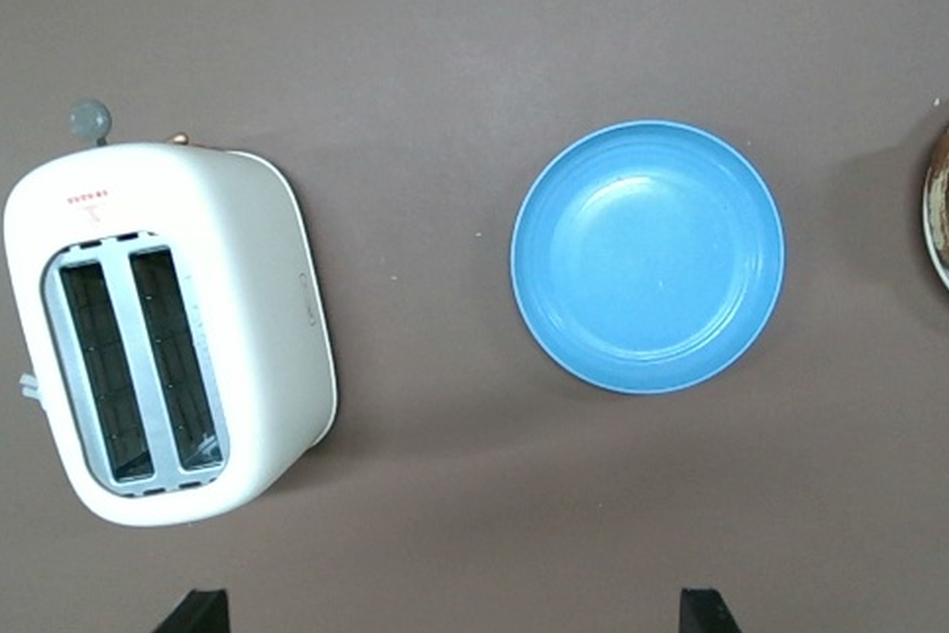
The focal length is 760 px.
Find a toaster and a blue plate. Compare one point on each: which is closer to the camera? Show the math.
Toaster: pixel (166, 284), depth ~ 45.6 cm
Blue plate: pixel (649, 230), depth ~ 56.9 cm
Comparison: 45.6 < 56.9
Answer: toaster
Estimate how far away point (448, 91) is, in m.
0.57
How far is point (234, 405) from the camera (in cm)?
43.2
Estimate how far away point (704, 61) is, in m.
0.56
